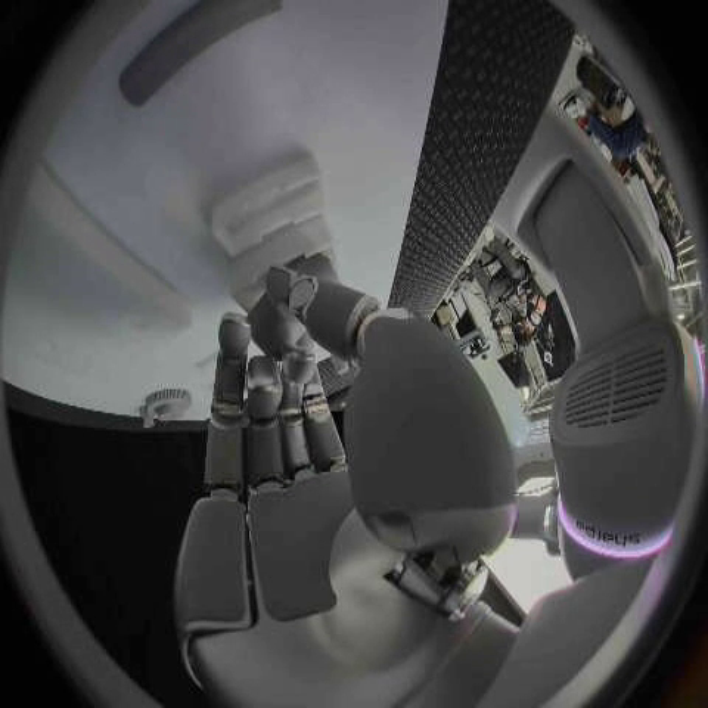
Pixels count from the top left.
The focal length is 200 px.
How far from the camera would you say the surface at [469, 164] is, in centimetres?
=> around 11.7 centimetres
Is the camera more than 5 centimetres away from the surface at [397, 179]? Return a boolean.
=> true
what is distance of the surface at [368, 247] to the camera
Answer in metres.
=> around 0.153 metres
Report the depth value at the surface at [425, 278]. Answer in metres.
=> around 0.257 metres
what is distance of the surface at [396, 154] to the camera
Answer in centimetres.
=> around 9.2 centimetres
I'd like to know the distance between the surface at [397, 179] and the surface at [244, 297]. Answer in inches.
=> around 4.8 inches
